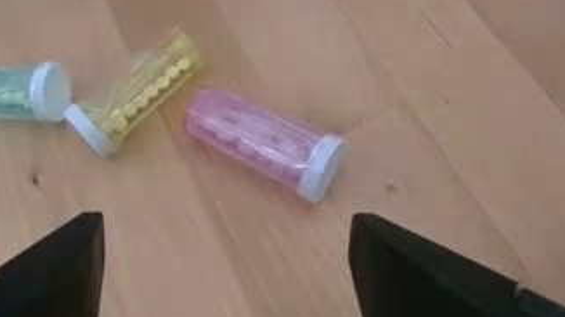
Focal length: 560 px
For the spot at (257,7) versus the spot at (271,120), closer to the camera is the spot at (271,120).
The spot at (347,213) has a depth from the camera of 230 millimetres.
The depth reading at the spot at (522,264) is 221 millimetres.
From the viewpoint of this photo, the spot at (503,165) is 234 millimetres away.
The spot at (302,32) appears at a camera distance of 260 millimetres.
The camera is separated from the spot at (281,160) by 219 millimetres.
